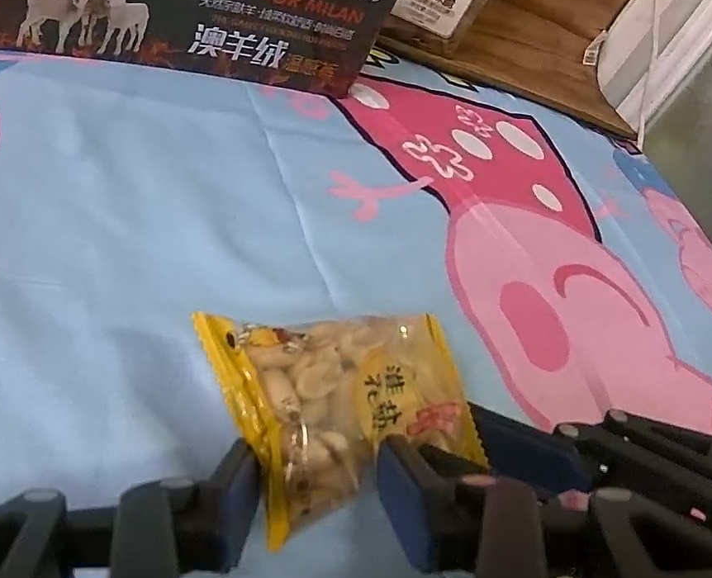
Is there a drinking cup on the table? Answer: No, there isn't.
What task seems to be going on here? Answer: Picking up a packet of peanuts
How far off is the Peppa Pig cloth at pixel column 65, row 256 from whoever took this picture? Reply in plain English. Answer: Roughly 17.5 cm.
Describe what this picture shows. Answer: A black gripper is around a small clear and yellow packet of peanuts on a light blue cloth with pink cartoon pigs, with a dark printed box and a brown wooden object behind.
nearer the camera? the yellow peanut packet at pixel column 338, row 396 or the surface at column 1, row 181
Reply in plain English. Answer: Looks like the yellow peanut packet at pixel column 338, row 396.
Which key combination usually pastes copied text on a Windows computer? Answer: Ctrl+V
